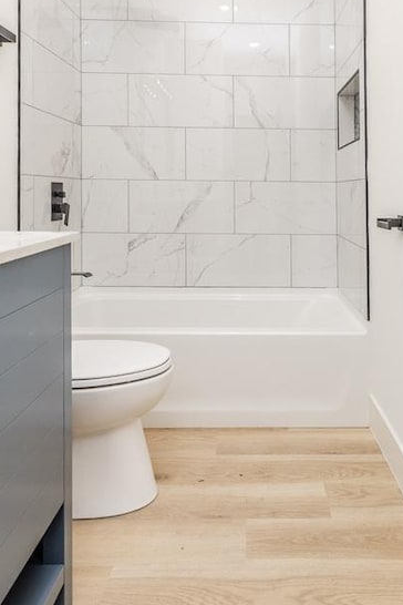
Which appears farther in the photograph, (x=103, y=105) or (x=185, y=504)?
(x=103, y=105)

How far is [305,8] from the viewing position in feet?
11.7

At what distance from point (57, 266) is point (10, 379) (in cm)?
35

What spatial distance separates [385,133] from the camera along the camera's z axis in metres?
2.41

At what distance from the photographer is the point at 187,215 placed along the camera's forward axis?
11.9ft

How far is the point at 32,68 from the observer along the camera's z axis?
275 cm

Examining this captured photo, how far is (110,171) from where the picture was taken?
142 inches

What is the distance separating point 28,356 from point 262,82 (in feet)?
9.14

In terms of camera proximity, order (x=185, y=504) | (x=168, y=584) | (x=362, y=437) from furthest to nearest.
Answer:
1. (x=362, y=437)
2. (x=185, y=504)
3. (x=168, y=584)

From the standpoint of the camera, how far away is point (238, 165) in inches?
143

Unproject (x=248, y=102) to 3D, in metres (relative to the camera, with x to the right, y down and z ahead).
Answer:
(0.24, -1.04, 3.60)

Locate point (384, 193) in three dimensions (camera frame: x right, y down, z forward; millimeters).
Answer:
(639, -382, 2433)

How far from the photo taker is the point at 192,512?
6.69 feet

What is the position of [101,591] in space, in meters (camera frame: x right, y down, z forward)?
(-0.24, 0.68, 1.61)

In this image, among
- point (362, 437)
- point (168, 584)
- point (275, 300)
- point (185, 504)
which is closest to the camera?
point (168, 584)

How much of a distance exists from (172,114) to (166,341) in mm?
1403

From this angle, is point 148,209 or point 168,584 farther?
point 148,209

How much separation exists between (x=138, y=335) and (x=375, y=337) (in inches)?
36.6

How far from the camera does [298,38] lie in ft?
11.8

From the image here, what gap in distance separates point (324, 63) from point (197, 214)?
1013 millimetres

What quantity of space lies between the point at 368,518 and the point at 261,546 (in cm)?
36

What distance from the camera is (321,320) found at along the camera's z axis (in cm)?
345

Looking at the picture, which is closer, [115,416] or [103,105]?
[115,416]
